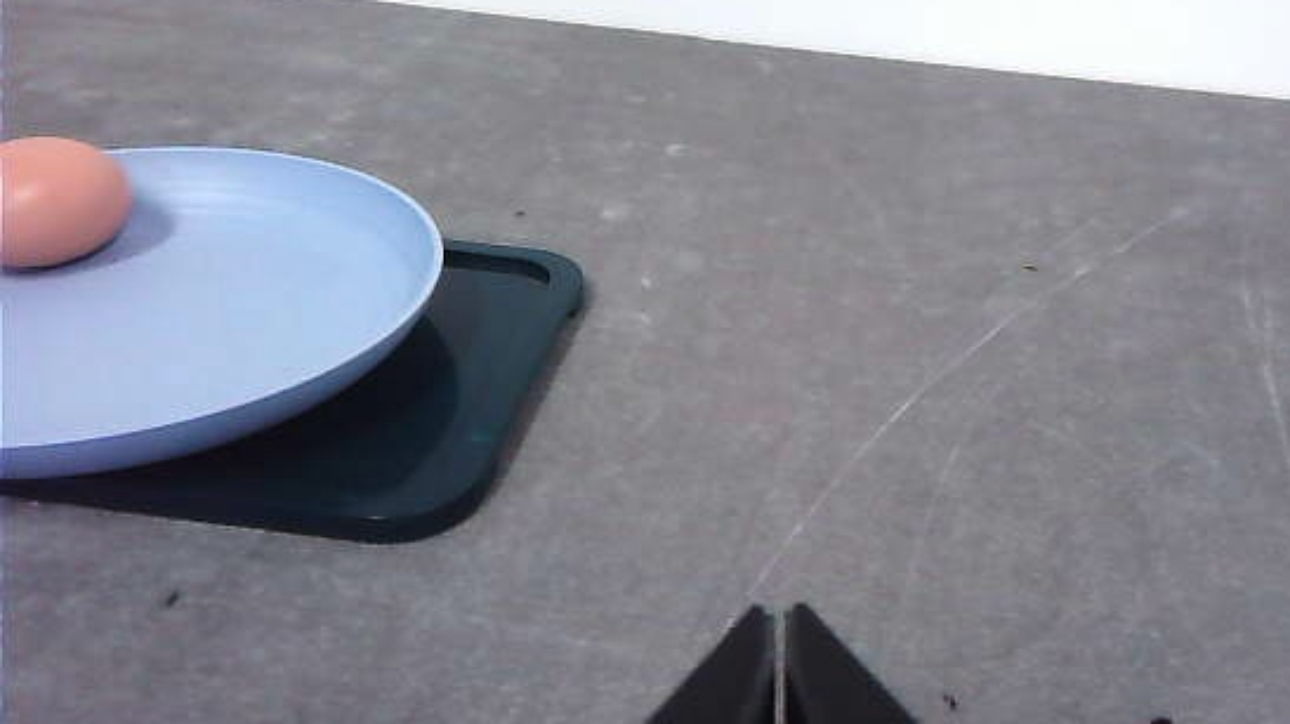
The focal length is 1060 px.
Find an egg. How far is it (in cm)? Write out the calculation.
Location: (64, 196)
Edges: (66, 140), (66, 260)
Size in the image = 260 - 140 = 120 px
Real size: about 4.3 cm
Distance from the camera = focal length * real size / size in the image = 1060 * 4.3 / 120 = 38.0 cm
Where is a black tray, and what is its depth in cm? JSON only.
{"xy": [395, 456], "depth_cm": 31.6}
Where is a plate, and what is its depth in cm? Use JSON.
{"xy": [265, 277], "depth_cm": 38.3}
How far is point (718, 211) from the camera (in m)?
0.492
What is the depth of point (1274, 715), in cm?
27.3
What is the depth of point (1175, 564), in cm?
31.7
